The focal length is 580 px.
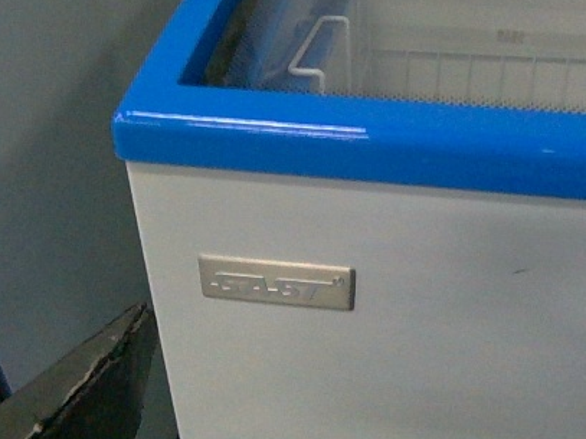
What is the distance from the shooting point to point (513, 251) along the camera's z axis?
0.778 feet

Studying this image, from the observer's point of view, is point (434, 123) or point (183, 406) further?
point (183, 406)

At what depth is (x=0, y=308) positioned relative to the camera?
0.454 meters

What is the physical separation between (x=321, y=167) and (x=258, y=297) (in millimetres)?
80

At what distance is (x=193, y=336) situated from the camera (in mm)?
302

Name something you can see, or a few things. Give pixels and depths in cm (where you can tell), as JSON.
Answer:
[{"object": "grey cabinet", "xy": [17, 68]}, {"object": "metal nameplate", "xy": [274, 282], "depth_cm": 27.1}]

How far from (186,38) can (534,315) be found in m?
0.209

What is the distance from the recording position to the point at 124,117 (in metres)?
0.237

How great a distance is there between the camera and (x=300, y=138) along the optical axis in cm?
22.4

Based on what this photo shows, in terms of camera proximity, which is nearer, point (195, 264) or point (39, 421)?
point (39, 421)

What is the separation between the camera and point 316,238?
9.96 inches

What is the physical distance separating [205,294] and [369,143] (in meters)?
0.117

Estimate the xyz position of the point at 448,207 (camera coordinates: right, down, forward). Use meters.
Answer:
(0.064, -0.005, 0.233)

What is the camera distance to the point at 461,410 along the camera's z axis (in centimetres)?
28.8

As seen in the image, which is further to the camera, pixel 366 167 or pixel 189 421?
pixel 189 421

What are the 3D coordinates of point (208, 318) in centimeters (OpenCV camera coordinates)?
(-4.2, 5.0, 29.3)

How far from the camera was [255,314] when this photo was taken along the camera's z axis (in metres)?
0.285
